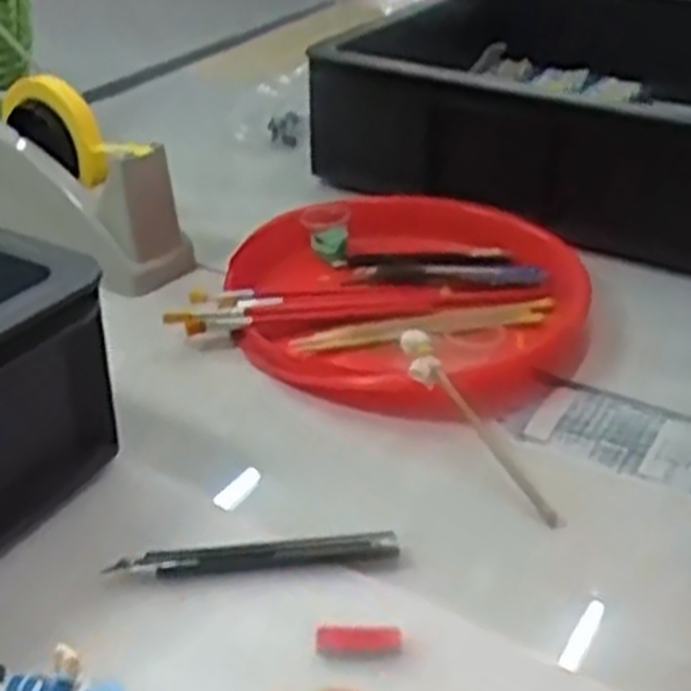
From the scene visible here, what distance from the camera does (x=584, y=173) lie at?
2.694 feet

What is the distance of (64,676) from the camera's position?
0.40m

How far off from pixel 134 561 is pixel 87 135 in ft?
1.27

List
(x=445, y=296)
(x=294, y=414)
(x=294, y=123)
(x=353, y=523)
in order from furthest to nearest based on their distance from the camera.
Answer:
(x=294, y=123), (x=445, y=296), (x=294, y=414), (x=353, y=523)

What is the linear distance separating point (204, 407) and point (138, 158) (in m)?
0.21

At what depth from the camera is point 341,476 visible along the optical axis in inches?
21.55

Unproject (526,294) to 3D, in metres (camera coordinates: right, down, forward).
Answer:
(0.130, -0.037, 0.715)

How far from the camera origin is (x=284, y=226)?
0.77 meters

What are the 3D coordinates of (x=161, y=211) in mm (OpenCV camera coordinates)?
(-136, -99, 738)

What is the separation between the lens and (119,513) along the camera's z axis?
521 mm

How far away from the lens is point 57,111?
2.488 feet

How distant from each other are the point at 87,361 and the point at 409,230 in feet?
1.21

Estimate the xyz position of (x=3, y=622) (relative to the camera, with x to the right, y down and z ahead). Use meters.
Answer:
(-0.154, 0.125, 0.458)

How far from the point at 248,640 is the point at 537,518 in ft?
0.55

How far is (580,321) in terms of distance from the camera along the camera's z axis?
2.234 feet

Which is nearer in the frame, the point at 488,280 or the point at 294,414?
the point at 294,414

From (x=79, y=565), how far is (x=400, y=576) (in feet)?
0.51

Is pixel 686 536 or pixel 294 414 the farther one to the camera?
pixel 294 414

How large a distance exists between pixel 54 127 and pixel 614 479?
0.49m

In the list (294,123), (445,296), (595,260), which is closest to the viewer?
(445,296)

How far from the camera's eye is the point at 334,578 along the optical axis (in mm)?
481

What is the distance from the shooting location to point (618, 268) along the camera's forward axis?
2.503 ft

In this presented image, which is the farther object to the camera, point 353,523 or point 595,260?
point 595,260
